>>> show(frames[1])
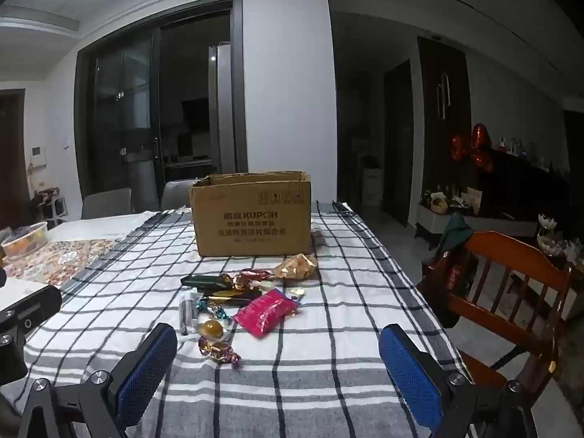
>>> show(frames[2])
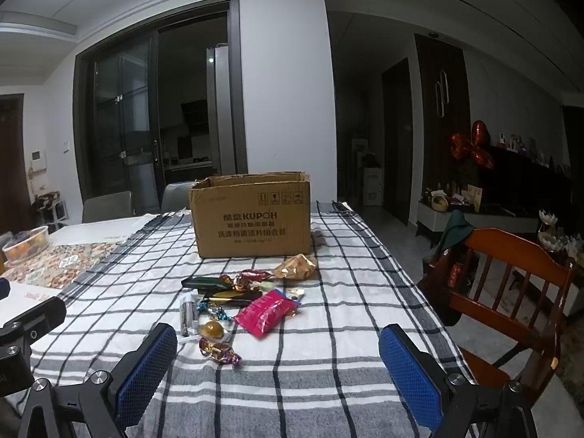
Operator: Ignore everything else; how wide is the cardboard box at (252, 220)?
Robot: around 22.9cm
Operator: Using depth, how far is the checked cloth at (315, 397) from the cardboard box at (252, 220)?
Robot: around 33.6cm
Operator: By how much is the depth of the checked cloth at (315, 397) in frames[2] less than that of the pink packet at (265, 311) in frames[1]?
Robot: 9.7cm
